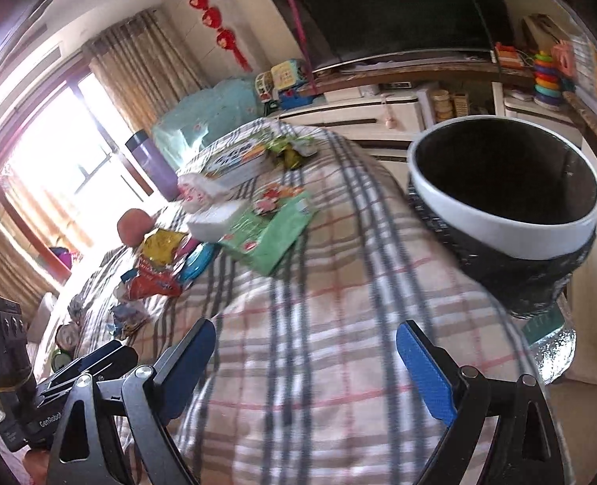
Distance of point (204,121) from the lens? Answer in a sentence.

The estimated depth of point (204,121) from the camera is 159.7cm.

what is distance of point (427,141) to the camera
Answer in a sentence.

From where the picture was taken, point (427,141) is about 21.8cm away.

Can you tell me whether point (228,80) or point (349,262) is closer to the camera? Answer in a sentence.

Of point (228,80) and point (349,262), the camera is closer to point (349,262).

How far does point (204,121) sit from point (328,134)? Answer in a sentence.

A straight line from point (328,134) to point (204,121) would be 161.6cm long.

how far between point (264,242) and point (349,262)
Answer in a sentence.

The vector from point (264,242) to point (349,262) has a length of 7.2cm.

Out of point (222,259) and point (328,134), which one is the farther away? Answer in a sentence.

Comparing point (328,134) and point (222,259), the more distant object is point (328,134).

Say the depth of point (264,242). Answer in a sentence.

The z-distance from the camera to point (264,242) is 20.1cm.

